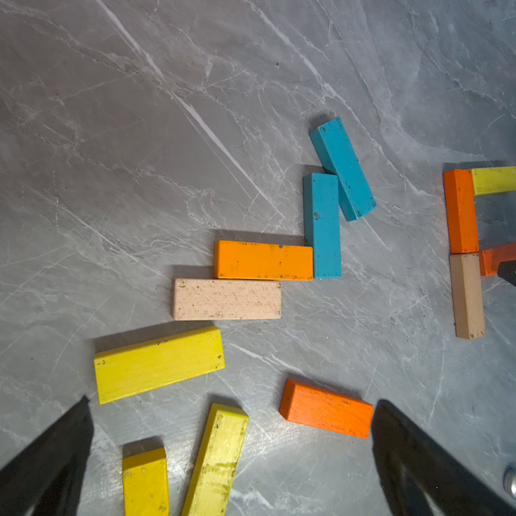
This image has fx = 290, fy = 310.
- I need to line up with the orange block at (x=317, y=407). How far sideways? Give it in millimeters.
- 70 millimetres to the right.
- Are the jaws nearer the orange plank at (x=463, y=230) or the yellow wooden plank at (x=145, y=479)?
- The yellow wooden plank.
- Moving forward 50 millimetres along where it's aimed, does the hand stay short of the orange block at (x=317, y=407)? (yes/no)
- Yes.
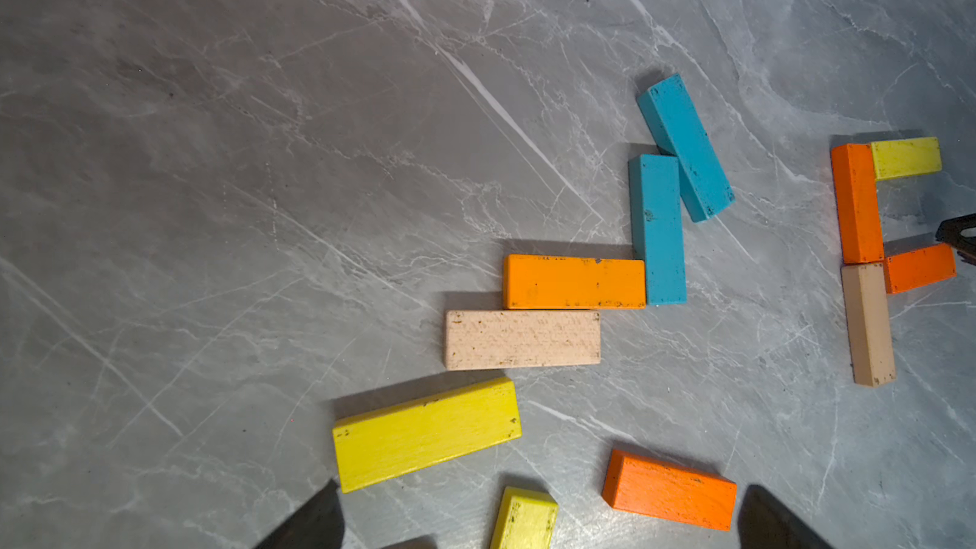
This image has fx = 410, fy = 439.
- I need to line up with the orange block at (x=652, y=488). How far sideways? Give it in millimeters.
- 64 millimetres to the right.
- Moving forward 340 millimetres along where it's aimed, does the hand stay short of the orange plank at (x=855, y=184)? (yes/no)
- No.
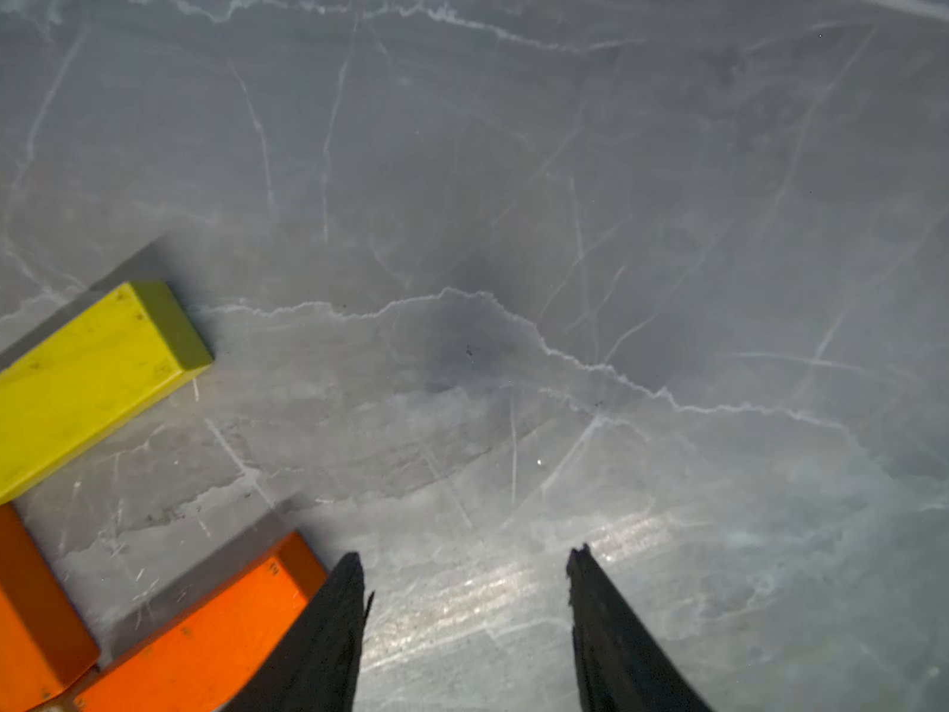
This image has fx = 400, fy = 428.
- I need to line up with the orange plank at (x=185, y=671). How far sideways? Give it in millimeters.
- 93 millimetres to the left.
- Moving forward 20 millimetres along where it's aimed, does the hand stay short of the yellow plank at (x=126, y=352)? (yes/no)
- Yes.
